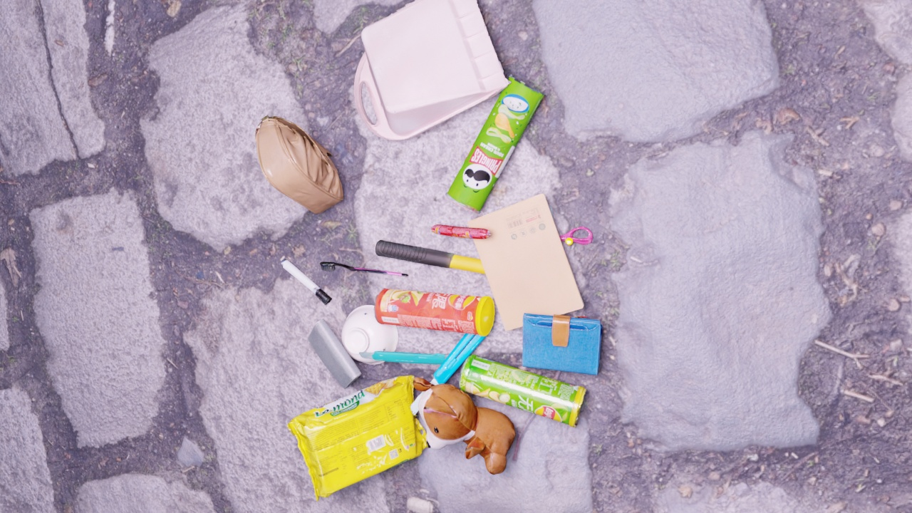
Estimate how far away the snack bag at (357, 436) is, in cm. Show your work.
Opposite edges: (288, 427), (414, 377)
Real span across the line of sight ≈ 24.8 cm
Span in pixels = √((414 - 288)² + (427 - 377)²) = 136 px
Focal length ≈ 650 px
Distance from the camera = focal length × real span / span in pixels = 650 × 24.8 / 136 = 118.5 cm
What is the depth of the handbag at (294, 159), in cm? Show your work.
Opposite edges: (256, 128), (341, 201)
Real span across the line of sight ≈ 20.3 cm
Span in pixels = √((341 - 256)² + (201 - 128)²) = 112 px
Distance from the camera = focal length × real span / span in pixels = 650 × 20.3 / 112 = 117.8 cm
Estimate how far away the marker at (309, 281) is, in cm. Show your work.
Opposite edges: (280, 259), (329, 302)
Real span across the line of sight ≈ 13.0 cm
Span in pixels = √((329 - 280)² + (302 - 259)²) = 65 px
Distance from the camera = focal length × real span / span in pixels = 650 × 13.0 / 65 = 130.0 cm
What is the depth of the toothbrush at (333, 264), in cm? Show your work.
Opposite edges: (321, 268), (406, 273)
Real span across the line of sight ≈ 16.6 cm
Span in pixels = √((406 - 321)² + (273 - 268)²) = 85 px
Distance from the camera = focal length × real span / span in pixels = 650 × 16.6 / 85 = 126.9 cm
